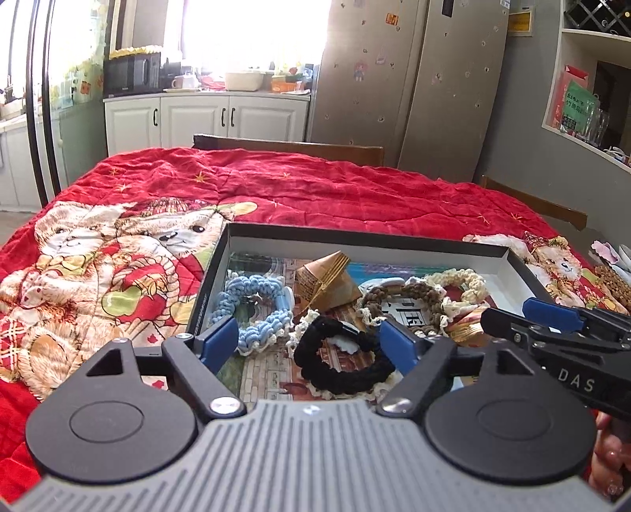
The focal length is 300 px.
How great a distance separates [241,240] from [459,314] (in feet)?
0.660

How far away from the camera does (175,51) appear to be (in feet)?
4.980

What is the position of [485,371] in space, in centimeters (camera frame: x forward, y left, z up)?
(6.9, -5.0, -3.5)

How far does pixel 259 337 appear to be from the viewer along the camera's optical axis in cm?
18.0

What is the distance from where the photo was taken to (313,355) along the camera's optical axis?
0.170 m

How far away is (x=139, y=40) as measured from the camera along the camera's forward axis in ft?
4.772

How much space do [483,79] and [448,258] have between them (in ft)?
4.519

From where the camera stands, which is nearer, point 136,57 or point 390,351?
point 390,351

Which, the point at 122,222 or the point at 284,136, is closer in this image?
the point at 122,222

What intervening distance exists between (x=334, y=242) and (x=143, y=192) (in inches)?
11.04

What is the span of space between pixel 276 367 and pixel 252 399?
0.093ft

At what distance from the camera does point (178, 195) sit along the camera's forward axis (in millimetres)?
366

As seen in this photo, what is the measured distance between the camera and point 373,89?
1161mm

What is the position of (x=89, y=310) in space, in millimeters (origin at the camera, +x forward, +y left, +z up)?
(191, 187, -51)

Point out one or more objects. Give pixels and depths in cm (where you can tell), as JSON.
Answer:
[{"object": "brown-and-cream ring", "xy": [410, 299]}, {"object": "shallow black box", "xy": [366, 236], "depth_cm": 27.4}, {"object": "blue crocheted ring", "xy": [256, 303]}]

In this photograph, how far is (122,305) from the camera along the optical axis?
20.4 cm

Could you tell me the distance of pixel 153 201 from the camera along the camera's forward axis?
34.0cm

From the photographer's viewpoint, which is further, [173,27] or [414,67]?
[173,27]
